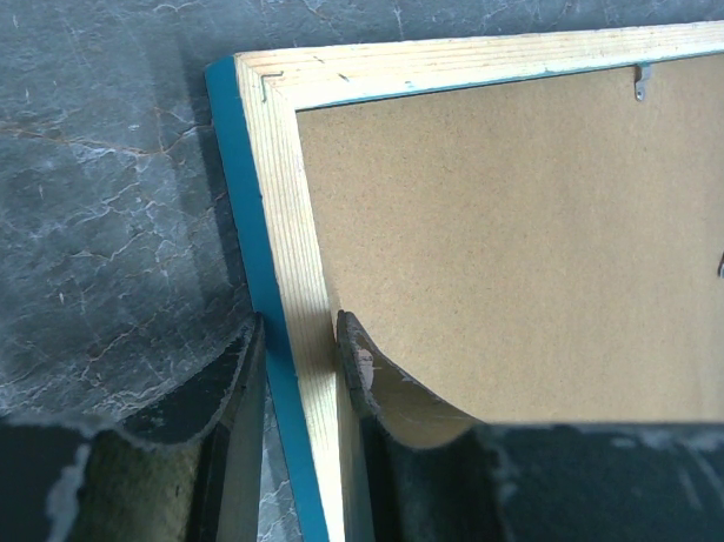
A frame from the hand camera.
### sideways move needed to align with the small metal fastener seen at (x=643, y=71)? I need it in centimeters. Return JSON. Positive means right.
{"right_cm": 15.9}

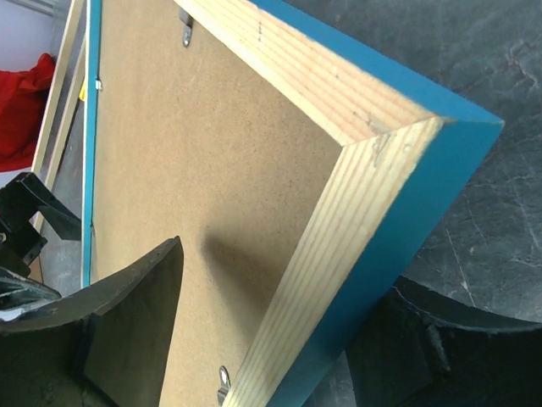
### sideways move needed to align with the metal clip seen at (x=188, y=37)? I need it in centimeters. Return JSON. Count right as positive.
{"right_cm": -3.1}

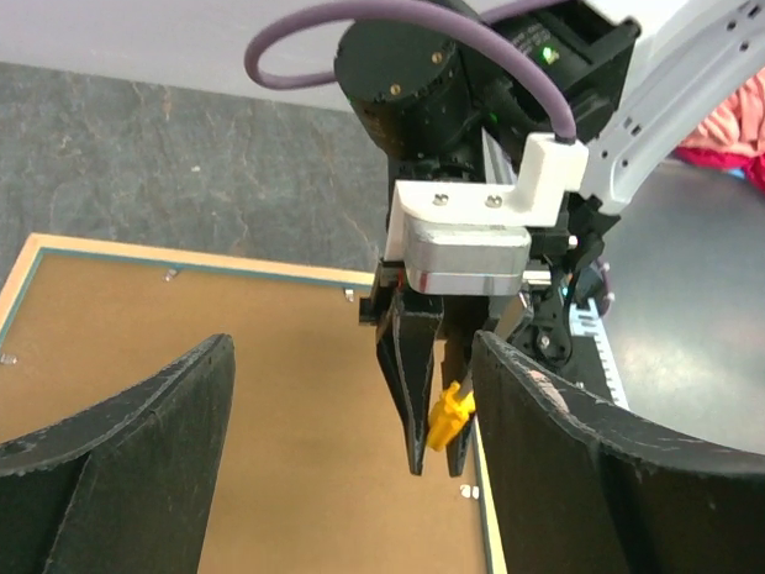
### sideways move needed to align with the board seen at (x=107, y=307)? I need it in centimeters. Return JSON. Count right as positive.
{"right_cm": -22.1}

